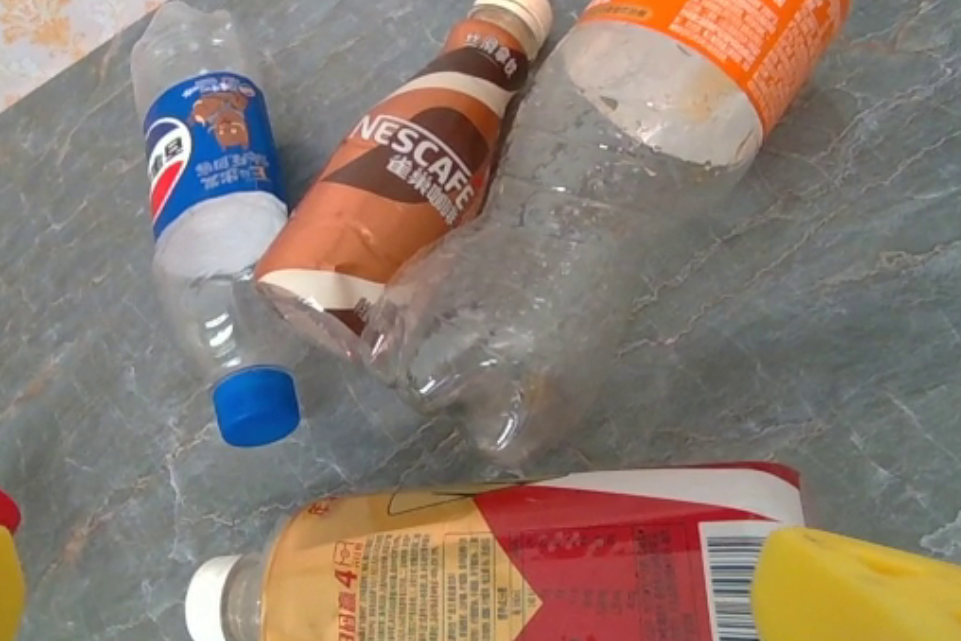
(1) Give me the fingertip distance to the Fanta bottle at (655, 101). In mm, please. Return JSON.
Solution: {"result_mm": 159}
